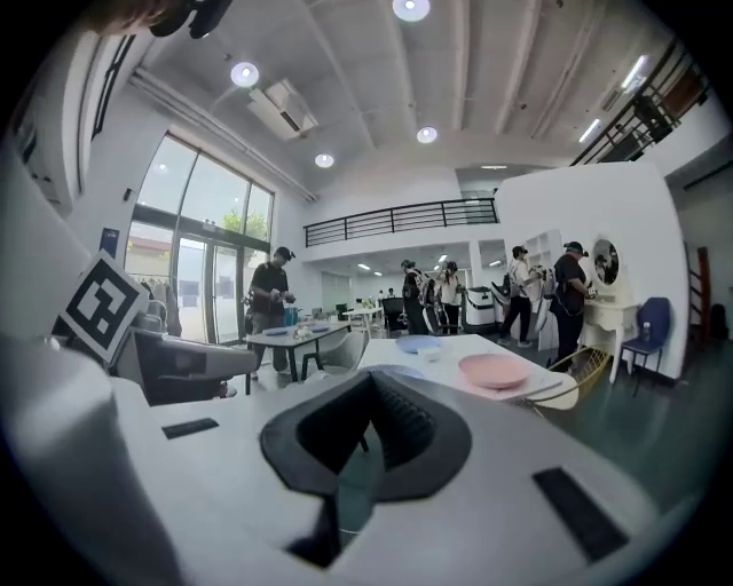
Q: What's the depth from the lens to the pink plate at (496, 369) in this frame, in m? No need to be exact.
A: 0.51 m
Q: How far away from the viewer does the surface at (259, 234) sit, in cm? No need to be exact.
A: 425 cm
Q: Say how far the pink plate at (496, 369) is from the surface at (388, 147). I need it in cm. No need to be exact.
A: 671 cm
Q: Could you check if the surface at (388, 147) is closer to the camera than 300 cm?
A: Nope
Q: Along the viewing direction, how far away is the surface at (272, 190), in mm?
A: 4418 mm
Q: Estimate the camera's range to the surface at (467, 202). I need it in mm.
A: 4345 mm
